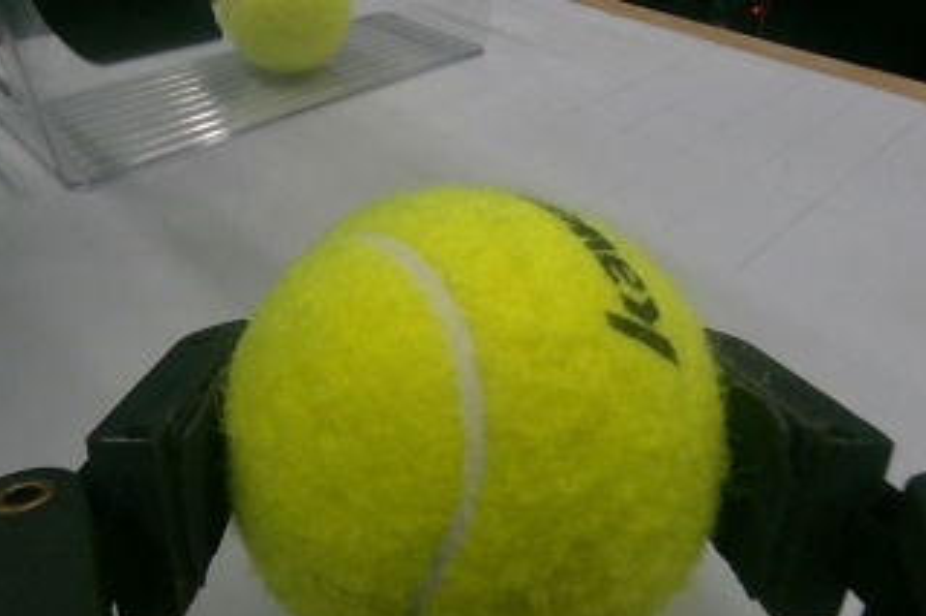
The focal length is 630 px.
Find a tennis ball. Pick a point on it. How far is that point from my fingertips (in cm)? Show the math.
Where the fingertips would meet: pixel (455, 385), depth ≈ 11.2 cm
Tennis ball: pixel (477, 443), depth ≈ 5.1 cm
Ahead = object depth - fingertip depth = 5.1 - 11.2 = -6.1 cm
Right of the fingertips ≈ -0.3 cm
Down from the fingertips ≈ 0.1 cm
Distance = √(ahead² + right² + down²) = √((-6.1)² + (-0.3)² + 0.1²) = 6.1 cm
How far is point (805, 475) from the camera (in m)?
0.07
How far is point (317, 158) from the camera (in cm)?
27.3
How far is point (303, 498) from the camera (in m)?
0.06
